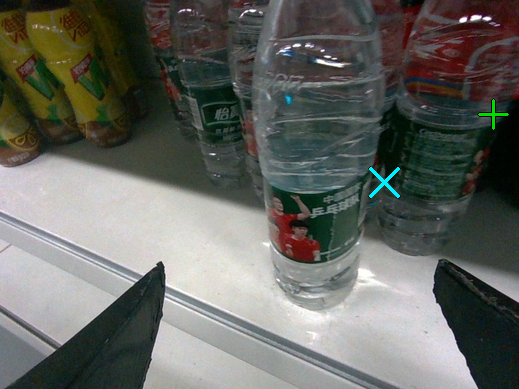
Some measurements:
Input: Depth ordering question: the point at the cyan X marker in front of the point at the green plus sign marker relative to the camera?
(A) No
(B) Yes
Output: A
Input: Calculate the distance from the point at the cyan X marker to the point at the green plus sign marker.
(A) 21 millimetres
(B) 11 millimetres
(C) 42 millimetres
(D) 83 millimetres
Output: D
